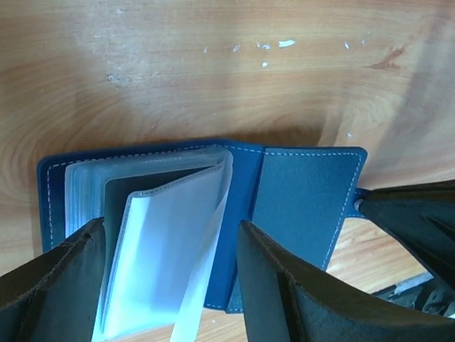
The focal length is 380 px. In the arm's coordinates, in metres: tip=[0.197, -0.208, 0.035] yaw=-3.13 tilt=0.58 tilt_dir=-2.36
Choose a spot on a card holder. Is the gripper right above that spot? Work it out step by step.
Card holder: at (293, 187)
Spot straight below the gripper: (162, 218)
Gap right in the image: about 0.071 m
Gap up in the image: about -0.004 m
Image right, in the arm's axes = (cos(yaw), sin(yaw)) = (cos(-3.13), sin(-3.13)) = (-1.000, -0.012)
Image up, in the arm's axes = (-sin(yaw), cos(yaw)) = (0.012, -1.000)
Move = gap right * image right + gap up * image up = 0.071 * (-1.000, -0.012) + (-0.004) * (0.012, -1.000) = (-0.071, 0.003) m
New position = tip + move = (0.197, -0.208) + (-0.071, 0.003) = (0.126, -0.205) m
Distance to move = sqrt((-0.071)^2 + 0.003^2) = 0.071 m
Lined up (within 0.02 m)? 0.071 >= 0.02, so no
